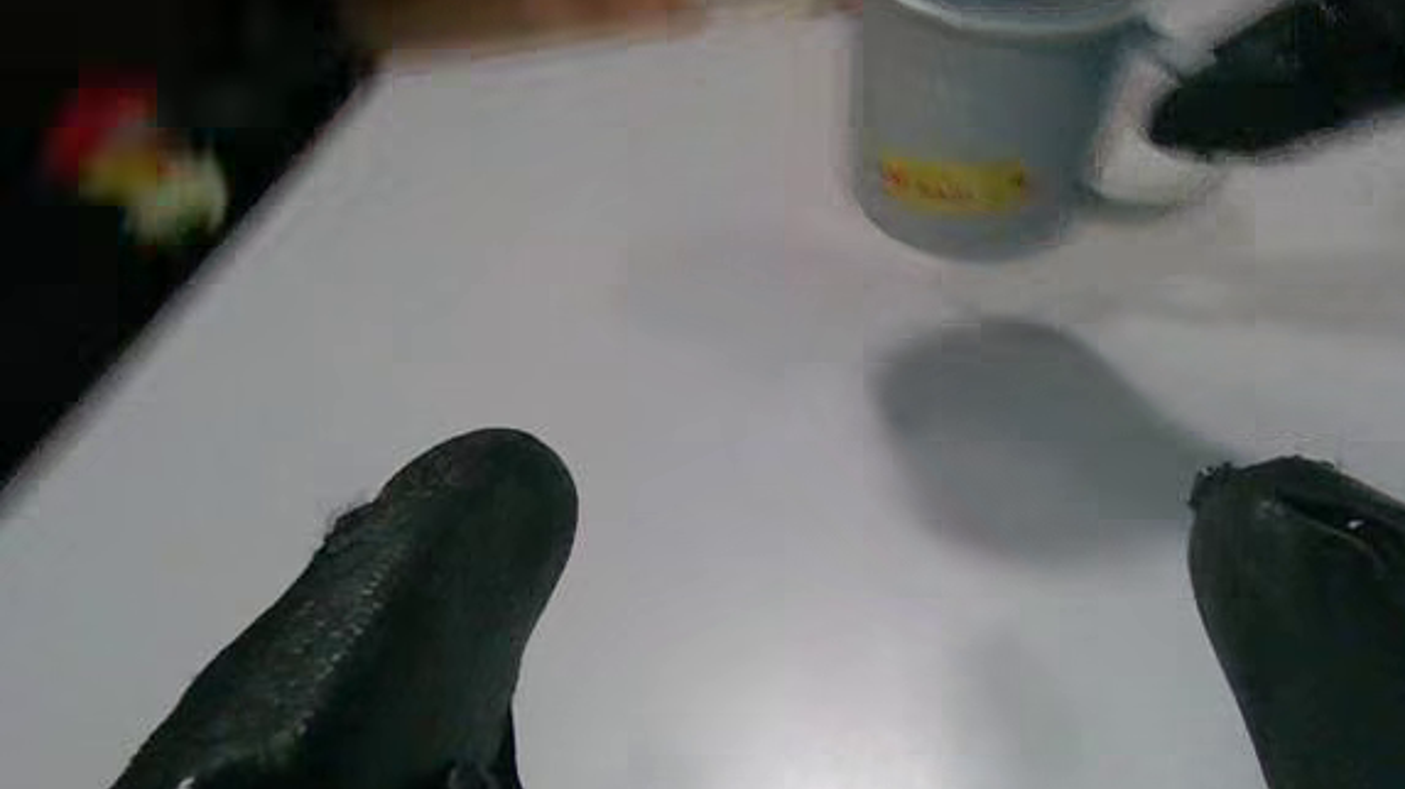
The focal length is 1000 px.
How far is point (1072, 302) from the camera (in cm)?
32.1
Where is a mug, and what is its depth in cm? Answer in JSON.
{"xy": [1006, 96], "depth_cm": 24.1}
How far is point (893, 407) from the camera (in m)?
0.29
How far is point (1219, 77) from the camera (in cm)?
23.2
